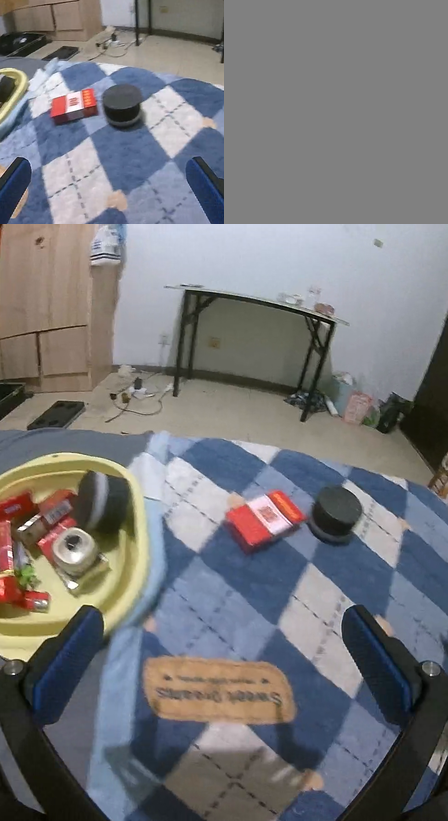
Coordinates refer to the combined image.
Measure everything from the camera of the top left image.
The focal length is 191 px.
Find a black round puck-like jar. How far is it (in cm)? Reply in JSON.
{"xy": [123, 105], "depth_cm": 33.5}
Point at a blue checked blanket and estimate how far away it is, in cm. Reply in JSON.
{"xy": [136, 170], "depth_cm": 28.5}
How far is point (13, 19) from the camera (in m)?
2.154
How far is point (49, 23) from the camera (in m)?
1.991
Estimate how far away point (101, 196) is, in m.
0.257
